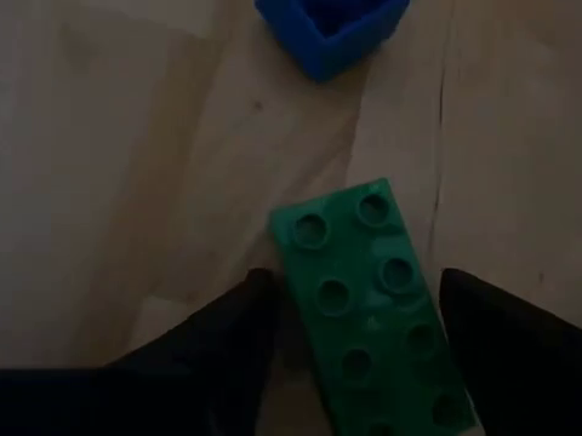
[INFO] fingertip distance (the green studded brick): 0.014 meters.
